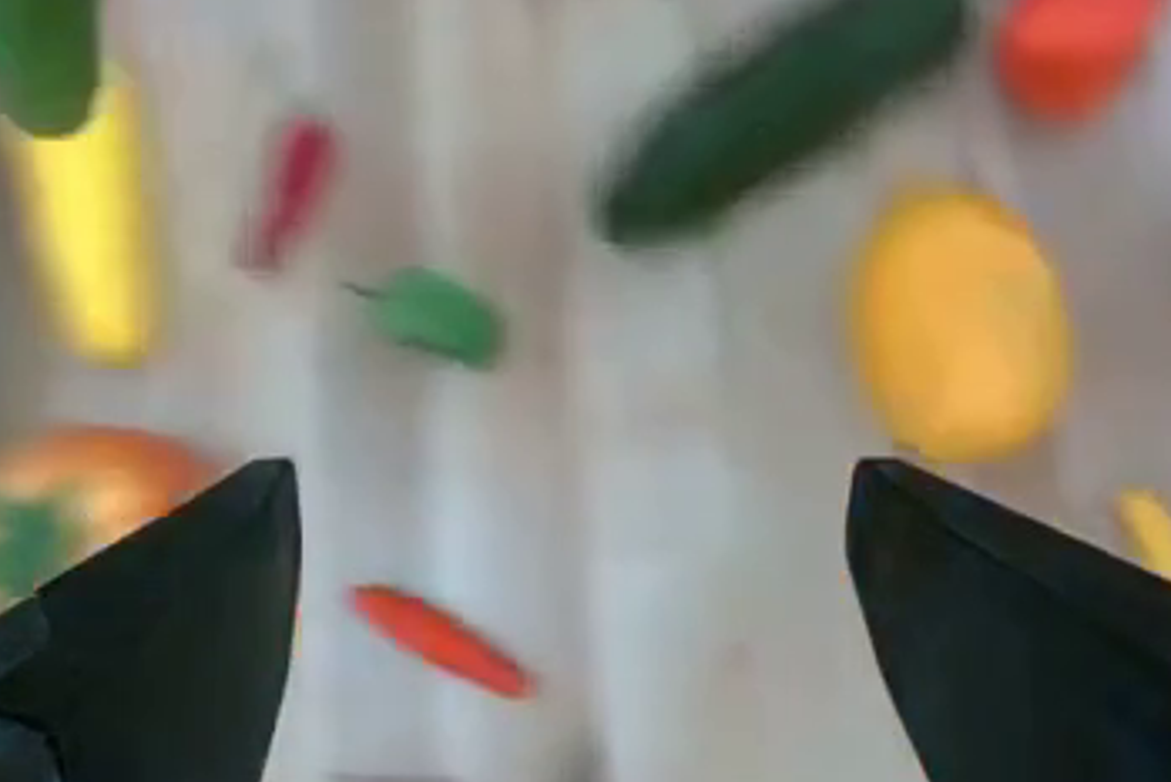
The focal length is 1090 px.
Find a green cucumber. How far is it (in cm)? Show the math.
Position in the image: (780, 99)
Opposite edges: (750, 49), (817, 153)
Apparent span = √((817 − 750)² + (153 − 49)²) = 124 px
Real span ≈ 3.6 cm
Distance from the camera = focal length × real span ÷ apparent span = 1090 × 3.6 ÷ 124 = 31.6 cm
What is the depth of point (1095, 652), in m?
0.070
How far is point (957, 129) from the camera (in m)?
0.327
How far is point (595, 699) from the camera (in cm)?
31.2
